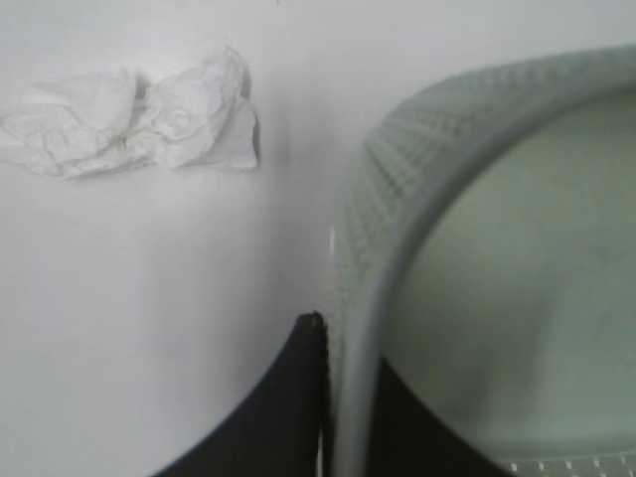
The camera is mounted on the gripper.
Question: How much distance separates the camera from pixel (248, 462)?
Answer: 0.06 m.

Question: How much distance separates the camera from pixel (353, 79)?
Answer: 0.21 m.

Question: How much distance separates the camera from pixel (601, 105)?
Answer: 0.15 m.

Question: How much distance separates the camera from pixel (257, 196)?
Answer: 0.21 m.

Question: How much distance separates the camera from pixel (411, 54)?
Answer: 0.21 m.

